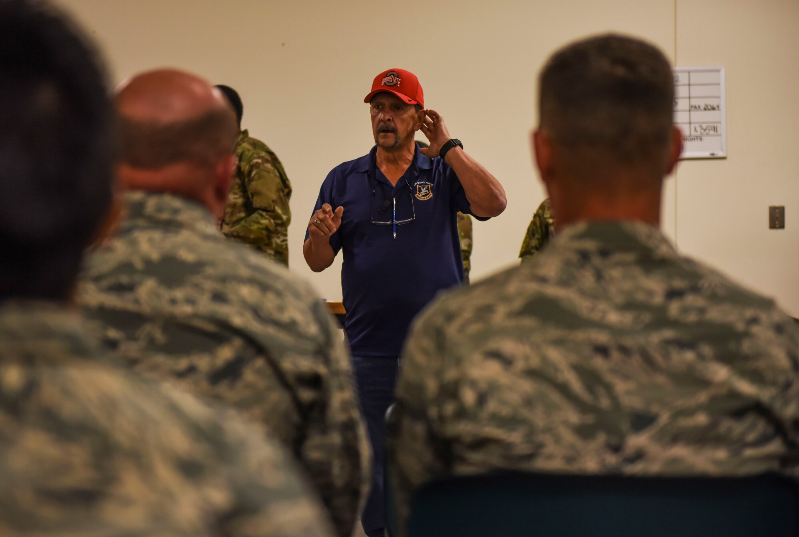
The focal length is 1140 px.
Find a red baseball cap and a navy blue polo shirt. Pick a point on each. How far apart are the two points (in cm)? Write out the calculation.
Red baseball cap: pixel (398, 86), depth ≈ 375.3 cm
Navy blue polo shirt: pixel (388, 258), depth ≈ 356.3 cm
Gap across the image ≈ 57.1 cm
Depth gap = 375.3 − 356.3 = 19.0 cm
Distance = √(gap across the image² + depth gap²) = √(57.1² + 19.0²) = 60.2 cm
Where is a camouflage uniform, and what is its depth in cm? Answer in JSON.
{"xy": [259, 200], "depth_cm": 391.3}
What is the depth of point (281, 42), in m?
5.402
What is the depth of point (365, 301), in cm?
358.1
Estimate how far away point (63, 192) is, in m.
1.756
